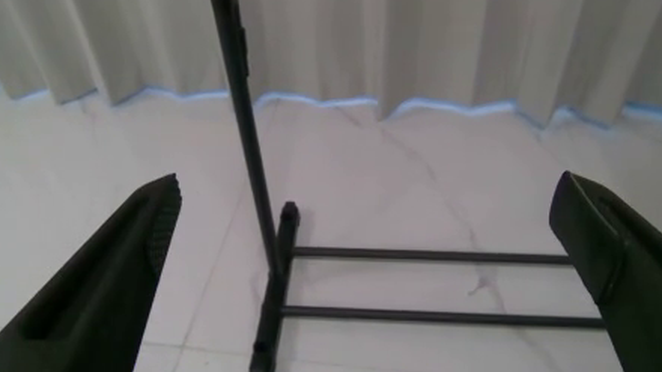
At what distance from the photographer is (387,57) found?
50.19 inches

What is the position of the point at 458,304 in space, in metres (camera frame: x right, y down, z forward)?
(0.240, 0.224, 0.913)

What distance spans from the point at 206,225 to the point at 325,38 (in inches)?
23.32

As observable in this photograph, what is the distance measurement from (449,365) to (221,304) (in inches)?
17.04

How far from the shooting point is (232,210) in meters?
1.128

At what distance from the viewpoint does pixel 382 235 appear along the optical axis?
105.2 centimetres

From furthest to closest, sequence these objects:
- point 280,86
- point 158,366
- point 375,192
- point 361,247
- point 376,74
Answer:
1. point 280,86
2. point 376,74
3. point 375,192
4. point 361,247
5. point 158,366

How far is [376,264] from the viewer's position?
989 millimetres

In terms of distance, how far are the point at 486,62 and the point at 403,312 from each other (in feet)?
2.444

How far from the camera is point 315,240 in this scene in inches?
41.46

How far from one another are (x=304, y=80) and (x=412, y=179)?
0.466 meters

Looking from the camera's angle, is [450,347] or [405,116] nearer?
[450,347]

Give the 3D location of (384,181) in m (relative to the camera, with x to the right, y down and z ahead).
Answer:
(0.130, -0.011, 1.182)

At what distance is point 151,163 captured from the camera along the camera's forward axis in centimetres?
126.3

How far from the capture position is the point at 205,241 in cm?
105.7

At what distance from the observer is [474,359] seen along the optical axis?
0.830 meters

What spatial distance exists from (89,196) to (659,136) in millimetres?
1458

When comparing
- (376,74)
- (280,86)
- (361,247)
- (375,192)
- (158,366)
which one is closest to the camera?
(158,366)

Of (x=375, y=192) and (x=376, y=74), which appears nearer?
(x=375, y=192)

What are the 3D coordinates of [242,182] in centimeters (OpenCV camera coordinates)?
(-21.3, -0.7, 118.7)

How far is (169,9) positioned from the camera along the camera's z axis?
4.318 feet

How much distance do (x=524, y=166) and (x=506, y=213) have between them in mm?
182
